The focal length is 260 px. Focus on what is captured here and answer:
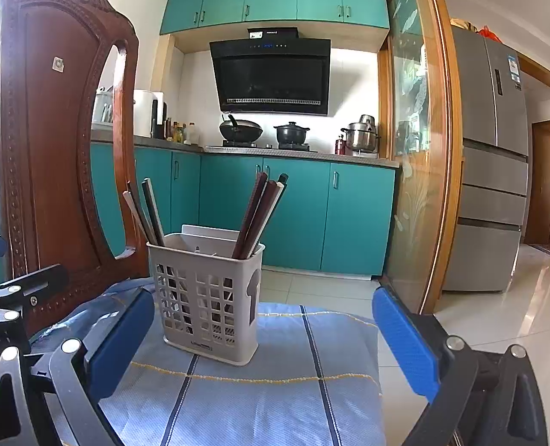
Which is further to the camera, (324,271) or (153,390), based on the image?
(324,271)

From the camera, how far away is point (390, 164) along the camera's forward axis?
1503 mm

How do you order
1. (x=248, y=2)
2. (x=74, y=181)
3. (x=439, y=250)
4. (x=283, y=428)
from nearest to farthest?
(x=283, y=428) → (x=74, y=181) → (x=439, y=250) → (x=248, y=2)

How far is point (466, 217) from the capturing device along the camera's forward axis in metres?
1.323

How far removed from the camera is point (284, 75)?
1.762m

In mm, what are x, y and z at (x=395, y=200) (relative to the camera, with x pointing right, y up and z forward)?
(777, 142, 1565)

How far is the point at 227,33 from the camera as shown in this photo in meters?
1.709

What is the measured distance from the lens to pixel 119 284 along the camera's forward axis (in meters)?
0.406

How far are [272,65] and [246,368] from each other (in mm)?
1955

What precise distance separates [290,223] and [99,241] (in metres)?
1.377

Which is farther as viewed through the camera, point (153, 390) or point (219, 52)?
point (219, 52)

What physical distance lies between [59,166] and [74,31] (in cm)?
23.1

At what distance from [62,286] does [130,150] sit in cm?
38.2

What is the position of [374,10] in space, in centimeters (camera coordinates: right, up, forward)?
(75.7, 155.0, 135.5)

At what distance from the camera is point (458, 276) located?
1388mm

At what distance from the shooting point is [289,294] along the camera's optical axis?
145.4cm

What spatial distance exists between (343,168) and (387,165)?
285 millimetres

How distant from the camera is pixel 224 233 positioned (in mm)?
359

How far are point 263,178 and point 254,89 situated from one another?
1.943 m

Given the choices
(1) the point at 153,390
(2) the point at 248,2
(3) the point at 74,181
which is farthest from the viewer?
(2) the point at 248,2

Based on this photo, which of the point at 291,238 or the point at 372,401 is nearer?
the point at 372,401

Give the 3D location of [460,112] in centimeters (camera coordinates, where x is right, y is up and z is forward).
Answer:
(89.2, 51.3, 94.1)

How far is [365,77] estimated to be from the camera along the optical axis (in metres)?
1.900
